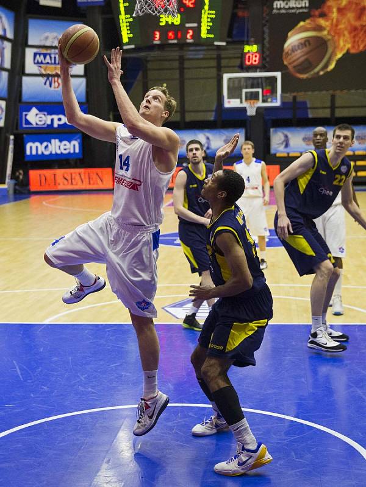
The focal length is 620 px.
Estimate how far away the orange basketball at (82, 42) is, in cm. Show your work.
Endpoints: (79, 24), (79, 65)
Real span: about 26.2 cm
Apparent span = 65 - 24 = 41 px
Distance = focal length * real span / apparent span = 620 * 26.2 / 41 = 396.2 cm
